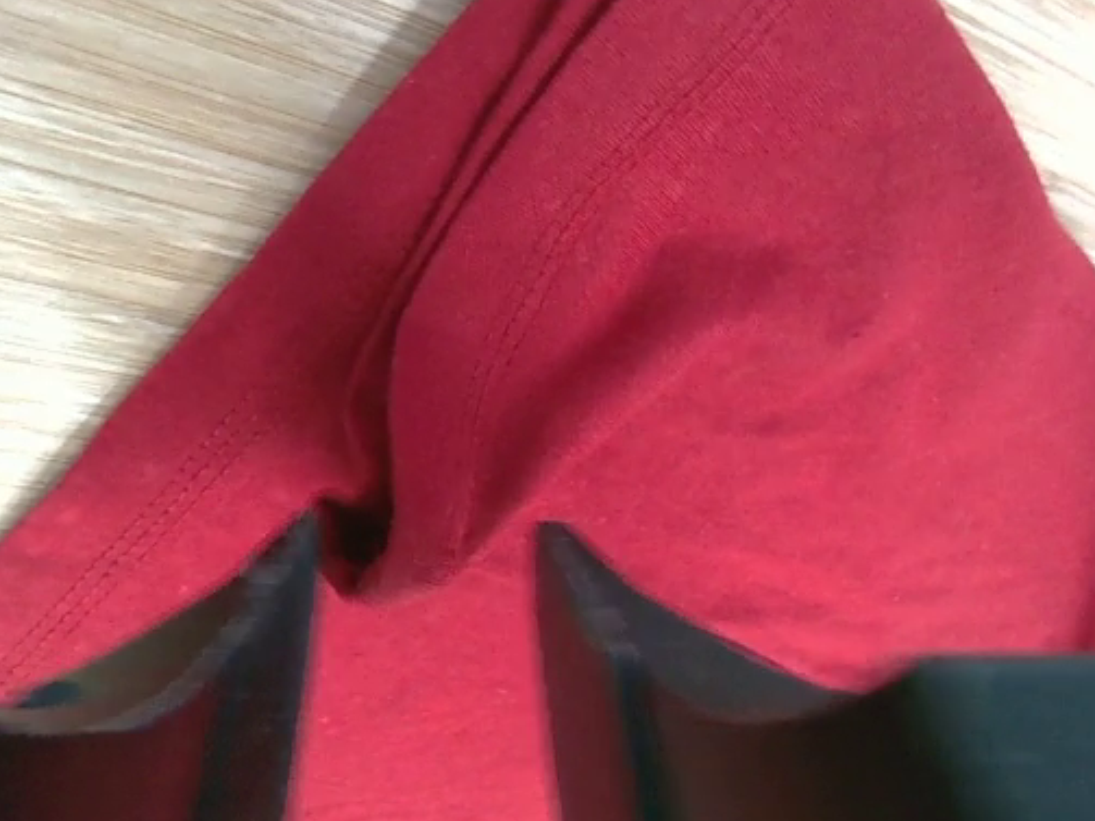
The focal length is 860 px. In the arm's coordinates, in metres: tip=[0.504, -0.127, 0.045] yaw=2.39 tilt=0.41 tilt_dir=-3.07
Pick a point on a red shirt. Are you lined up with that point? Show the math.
Red shirt: at (693, 268)
Going straight down, the gripper lands at: (411, 484)
Gap right in the picture ~ 0.058 m
Gap up in the picture ~ 0.033 m
Picture right, in the arm's axes = (cos(yaw), sin(yaw)) = (cos(2.39), sin(2.39)) = (-0.731, 0.683)
Picture up, in the arm's axes = (-sin(yaw), cos(yaw)) = (-0.683, -0.731)
Move = gap right * picture right + gap up * picture up = 0.058 * (-0.731, 0.683) + 0.033 * (-0.683, -0.731) = (-0.065, 0.015) m
Goal = tip + move = (0.504, -0.127) + (-0.065, 0.015) = (0.439, -0.112) m
Distance to move = sqrt((-0.065)**2 + 0.015**2) = 0.067 m
Lined up (within 0.02 m)? 0.067 >= 0.02, so no
